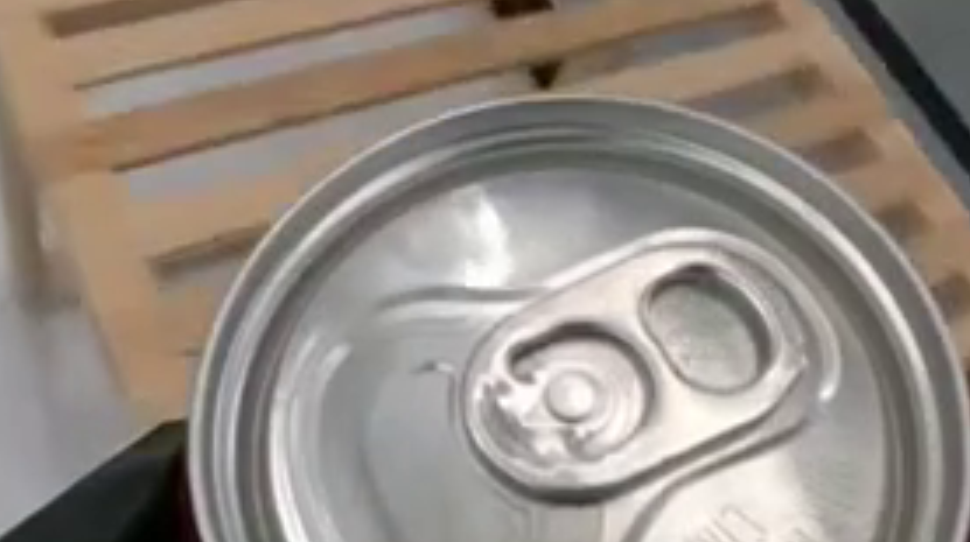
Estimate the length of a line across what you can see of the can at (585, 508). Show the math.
Real size ≈ 5.6 cm
Edges: (192, 499), (969, 518)
Size in pixels = √((969 - 192)² + (518 - 499)²) = 777 px
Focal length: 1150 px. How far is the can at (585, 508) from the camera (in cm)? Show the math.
Depth = focal length × real size / size in pixels = 1150 × 5.6 / 777 = 8.3 cm
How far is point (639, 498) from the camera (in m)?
0.083
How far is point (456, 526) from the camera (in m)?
0.083
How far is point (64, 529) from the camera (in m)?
0.083
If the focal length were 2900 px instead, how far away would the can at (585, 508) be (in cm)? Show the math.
Depth = focal length × real size / size in pixels = 2900 × 5.6 / 777 = 20.9 cm
